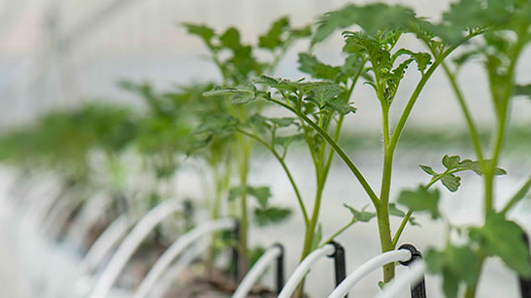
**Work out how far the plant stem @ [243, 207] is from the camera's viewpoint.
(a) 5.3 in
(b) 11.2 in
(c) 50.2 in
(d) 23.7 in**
c

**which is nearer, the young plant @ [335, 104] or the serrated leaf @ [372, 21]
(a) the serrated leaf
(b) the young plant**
a

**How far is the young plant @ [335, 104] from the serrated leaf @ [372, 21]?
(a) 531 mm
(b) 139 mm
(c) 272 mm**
b

